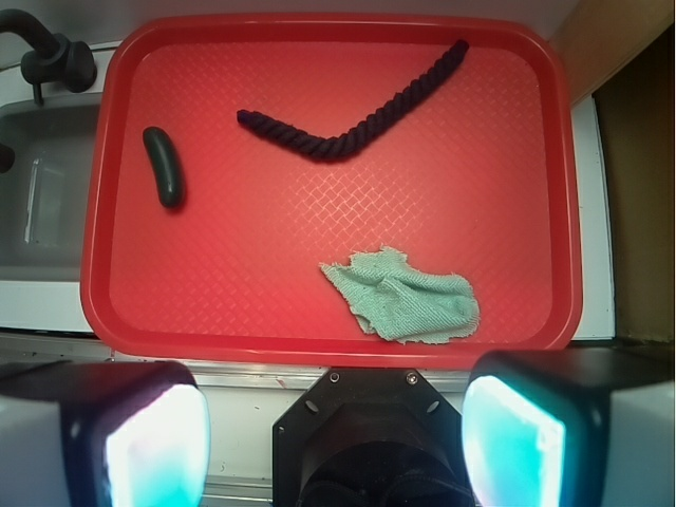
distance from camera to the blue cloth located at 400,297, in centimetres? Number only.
25.9
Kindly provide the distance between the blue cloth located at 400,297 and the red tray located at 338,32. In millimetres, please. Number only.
230
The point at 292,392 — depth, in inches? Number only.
10.7
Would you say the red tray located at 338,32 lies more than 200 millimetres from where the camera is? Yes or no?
yes
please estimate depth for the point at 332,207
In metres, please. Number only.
0.282
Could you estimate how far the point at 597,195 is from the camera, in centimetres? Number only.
28.1
